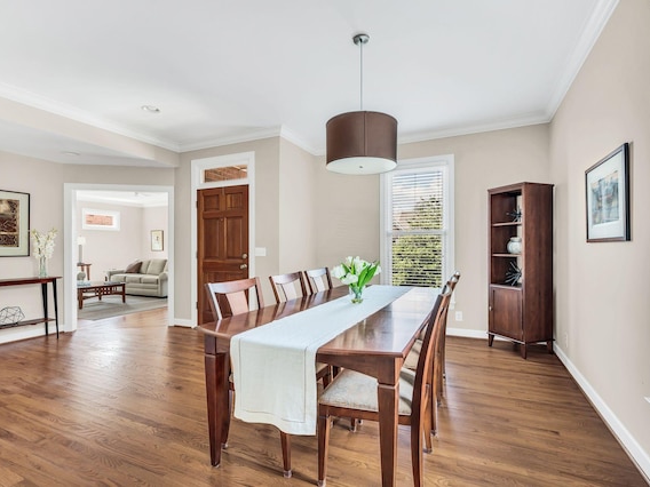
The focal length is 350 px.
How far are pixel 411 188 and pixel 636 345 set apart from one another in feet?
10.3

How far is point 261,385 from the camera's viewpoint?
1.59 meters

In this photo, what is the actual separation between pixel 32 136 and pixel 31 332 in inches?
99.2

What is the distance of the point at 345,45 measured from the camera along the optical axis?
264cm

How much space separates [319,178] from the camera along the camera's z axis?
5267 millimetres

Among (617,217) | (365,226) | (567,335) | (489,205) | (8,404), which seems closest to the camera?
(617,217)

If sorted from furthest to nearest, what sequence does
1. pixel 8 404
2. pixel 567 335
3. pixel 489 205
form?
1. pixel 489 205
2. pixel 567 335
3. pixel 8 404

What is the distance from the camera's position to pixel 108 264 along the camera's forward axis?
950 centimetres

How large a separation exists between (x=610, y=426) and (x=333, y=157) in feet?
8.06

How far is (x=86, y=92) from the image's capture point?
3392mm

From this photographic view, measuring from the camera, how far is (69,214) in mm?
5013

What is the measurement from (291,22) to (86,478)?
2.90 meters

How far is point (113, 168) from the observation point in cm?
511

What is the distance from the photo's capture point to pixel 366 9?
2.25 meters

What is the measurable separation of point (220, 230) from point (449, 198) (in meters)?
3.05

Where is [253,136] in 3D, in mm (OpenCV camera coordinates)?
(-921, -1380, 4568)

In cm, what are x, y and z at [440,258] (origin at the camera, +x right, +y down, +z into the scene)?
(147, 20, 449)

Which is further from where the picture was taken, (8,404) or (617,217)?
(8,404)

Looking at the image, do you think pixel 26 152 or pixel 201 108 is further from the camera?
pixel 26 152

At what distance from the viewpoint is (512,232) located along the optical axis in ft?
13.6

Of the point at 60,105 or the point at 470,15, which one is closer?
the point at 470,15

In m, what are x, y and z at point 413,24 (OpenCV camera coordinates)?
(0.60, -1.49, 2.39)

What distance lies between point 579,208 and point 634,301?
3.88 ft
